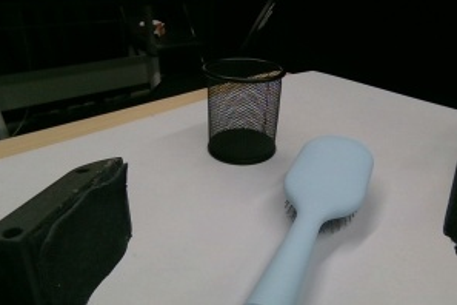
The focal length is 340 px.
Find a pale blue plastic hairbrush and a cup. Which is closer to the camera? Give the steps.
Pale blue plastic hairbrush: at (328, 174), depth ≈ 29.6 cm
Cup: at (248, 107), depth ≈ 34.5 cm
Comparison: 29.6 < 34.5
Closer to the camera: pale blue plastic hairbrush
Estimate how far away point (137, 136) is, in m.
0.43
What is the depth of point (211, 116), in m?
0.37
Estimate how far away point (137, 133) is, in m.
0.43
